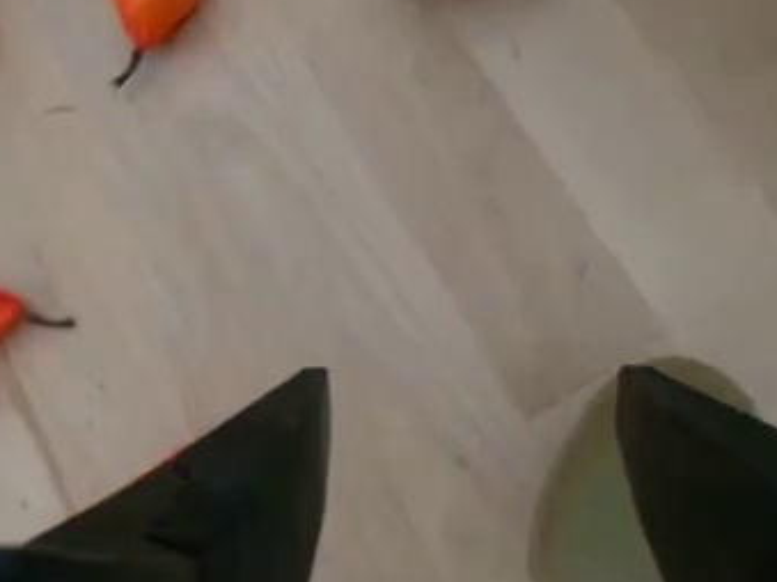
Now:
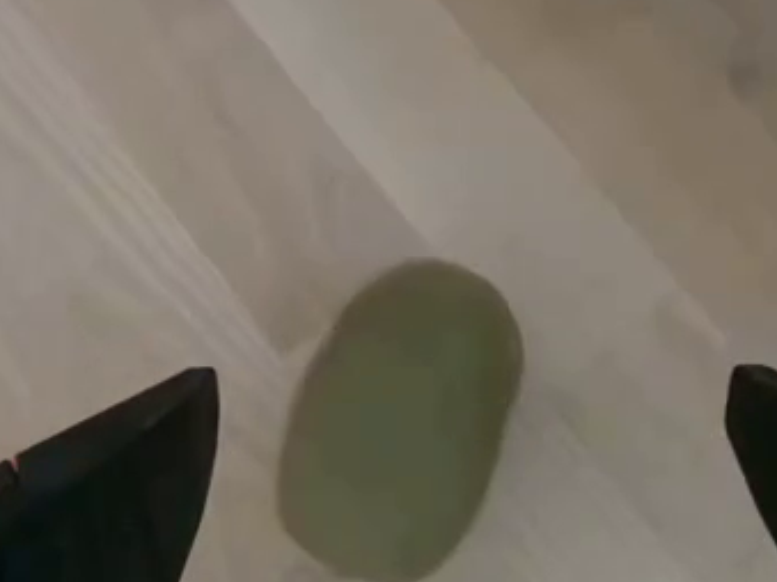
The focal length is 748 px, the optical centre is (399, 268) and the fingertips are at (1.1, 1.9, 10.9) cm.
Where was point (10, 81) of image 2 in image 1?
[313, 158]
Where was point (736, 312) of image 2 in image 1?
out of view
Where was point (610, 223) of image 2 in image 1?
out of view
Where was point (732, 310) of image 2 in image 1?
out of view
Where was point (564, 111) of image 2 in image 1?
out of view
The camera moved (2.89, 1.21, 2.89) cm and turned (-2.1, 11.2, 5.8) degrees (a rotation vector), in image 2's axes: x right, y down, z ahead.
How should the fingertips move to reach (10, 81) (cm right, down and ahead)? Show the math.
In image 1: (313, 158)
Lens distortion: small
Corrected for the turn = (313, 158) rotated by (2.1, -11.2, -5.8) degrees = (146, 142)
Shift in x = 146 − 10 = 136 px
Pixels from centre = 146 − 399 = -253 px
Depth = (focal length × move right − pixels from centre × move ahead) / shift = (748 × 2.89 − (-253) × 2.89) / 136 = (2161.72 − (-731.17)) / 136 = 2892.89 / 136 = 21.3 cm
Right of the camera = (x − centre x) × depth / focal length = (10 − 399) × 21.3 / 748 = -11.1 cm
Down from the camera = (y − centre y) × depth / focal length = (81 − 268) × 21.3 / 748 = -5.3 cm
From the fingertips = (right, down, depth) − fingertips = (-11.1, -5.3, 21.3) − (1.1, 1.9, 10.9) = (-12.2, -7.2, 10.4) cm
Would the fingertips close on that exact spot? no
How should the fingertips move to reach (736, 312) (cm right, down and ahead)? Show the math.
In image 1: out of view, so can't triangulate
Depth by eye ≈ 19.7 cm
Right of the camera = (x − centre x) × depth / focal length = (736 − 399) × 19.7 / 748 = 8.9 cm
Down from the camera = (y − centre y) × depth / focal length = (312 − 268) × 19.7 / 748 = 1.2 cm
From the fingertips = (right, down, depth) − fingertips = (8.9, 1.2, 19.7) − (1.1, 1.9, 10.9) = (7.8, -0.7, 8.8) cm
Would the fingertips close on that exact spot? no
